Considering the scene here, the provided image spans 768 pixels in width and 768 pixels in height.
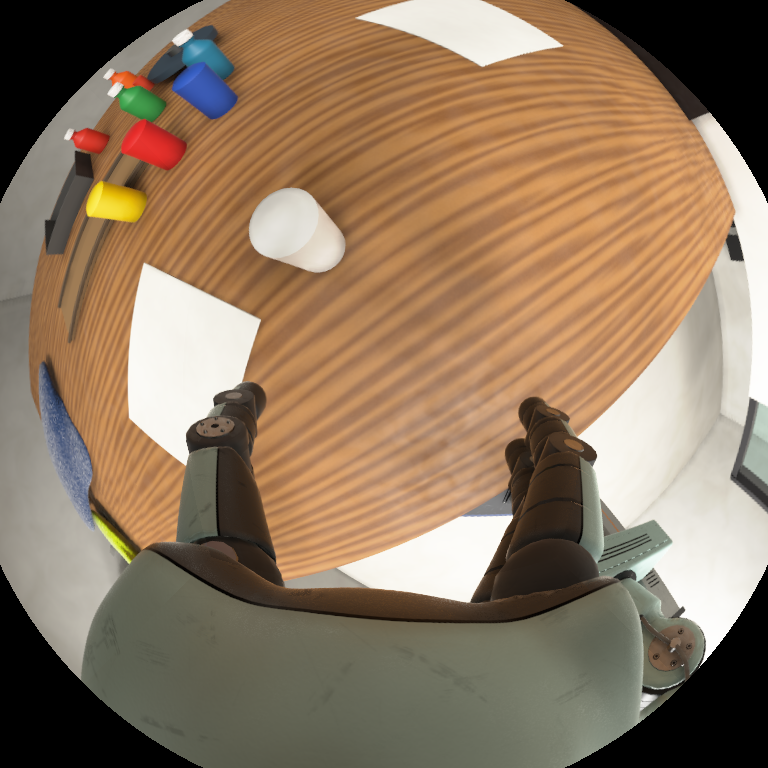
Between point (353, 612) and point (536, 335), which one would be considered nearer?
point (353, 612)

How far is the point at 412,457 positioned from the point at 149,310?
0.411 metres

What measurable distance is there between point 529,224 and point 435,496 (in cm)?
33.9

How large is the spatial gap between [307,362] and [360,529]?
0.814 feet

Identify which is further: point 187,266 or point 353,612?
point 187,266

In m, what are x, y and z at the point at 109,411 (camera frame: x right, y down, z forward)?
(-0.569, 0.057, 0.307)

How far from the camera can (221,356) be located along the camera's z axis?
0.843 ft

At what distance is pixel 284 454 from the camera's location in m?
0.295

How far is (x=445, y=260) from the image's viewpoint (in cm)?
22.1

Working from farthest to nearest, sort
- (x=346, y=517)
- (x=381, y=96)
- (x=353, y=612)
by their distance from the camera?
(x=346, y=517) > (x=381, y=96) > (x=353, y=612)

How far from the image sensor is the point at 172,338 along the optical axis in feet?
0.829

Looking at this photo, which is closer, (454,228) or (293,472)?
(454,228)

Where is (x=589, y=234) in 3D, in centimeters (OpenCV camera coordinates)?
(24.0, -17.5, 19.4)

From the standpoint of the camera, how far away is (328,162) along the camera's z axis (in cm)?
19.1

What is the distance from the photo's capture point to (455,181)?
0.193 metres

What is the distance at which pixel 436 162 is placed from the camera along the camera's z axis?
187 mm

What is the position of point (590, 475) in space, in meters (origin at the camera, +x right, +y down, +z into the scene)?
(0.067, 0.030, 0.060)

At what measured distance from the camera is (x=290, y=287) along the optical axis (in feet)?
0.770

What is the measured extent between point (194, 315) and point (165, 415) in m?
0.175

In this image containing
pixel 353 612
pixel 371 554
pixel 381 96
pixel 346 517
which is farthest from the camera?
pixel 371 554

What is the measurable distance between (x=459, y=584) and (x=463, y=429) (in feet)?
6.580

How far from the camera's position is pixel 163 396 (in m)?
0.280

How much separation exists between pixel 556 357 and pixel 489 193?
0.628 feet
